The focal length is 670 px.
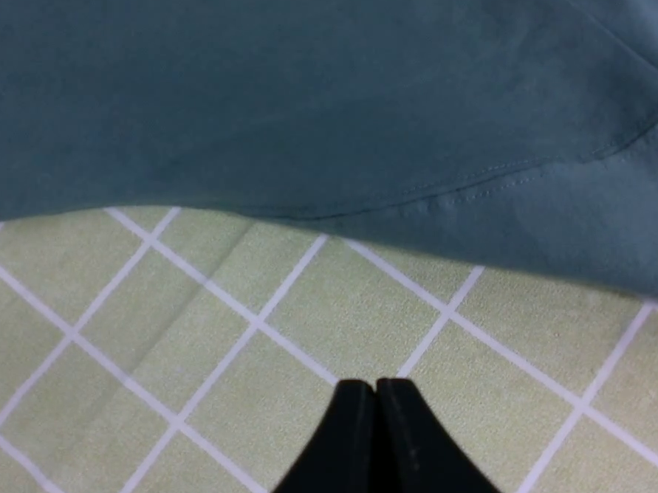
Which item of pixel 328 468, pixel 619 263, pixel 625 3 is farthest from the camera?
pixel 625 3

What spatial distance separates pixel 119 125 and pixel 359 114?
0.08 m

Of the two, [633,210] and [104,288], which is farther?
[104,288]

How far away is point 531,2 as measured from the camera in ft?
0.76

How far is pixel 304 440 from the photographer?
0.691 feet

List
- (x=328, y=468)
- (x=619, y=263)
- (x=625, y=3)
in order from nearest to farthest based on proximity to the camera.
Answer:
(x=328, y=468)
(x=619, y=263)
(x=625, y=3)

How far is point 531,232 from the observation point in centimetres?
19.8

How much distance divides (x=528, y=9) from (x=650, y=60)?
0.145ft

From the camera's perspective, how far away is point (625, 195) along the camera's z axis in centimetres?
20.5

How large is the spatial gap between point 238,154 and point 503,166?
87mm

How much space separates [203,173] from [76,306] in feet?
0.21

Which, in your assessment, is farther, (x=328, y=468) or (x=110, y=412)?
(x=110, y=412)

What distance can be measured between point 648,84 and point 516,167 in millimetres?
53

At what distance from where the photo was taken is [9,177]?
0.23m

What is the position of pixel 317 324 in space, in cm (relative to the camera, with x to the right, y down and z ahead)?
(-0.4, 2.6, 21.9)

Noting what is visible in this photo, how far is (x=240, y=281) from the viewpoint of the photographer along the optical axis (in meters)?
0.23

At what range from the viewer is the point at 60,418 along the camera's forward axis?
0.729 ft

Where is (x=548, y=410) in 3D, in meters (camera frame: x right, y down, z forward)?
(0.067, 0.050, 0.203)

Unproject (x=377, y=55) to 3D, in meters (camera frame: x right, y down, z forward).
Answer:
(0.017, -0.067, 0.235)

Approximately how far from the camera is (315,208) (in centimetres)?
21.3

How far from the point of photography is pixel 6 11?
0.864ft

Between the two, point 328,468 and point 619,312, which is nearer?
point 328,468

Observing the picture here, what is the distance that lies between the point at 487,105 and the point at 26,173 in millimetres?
156
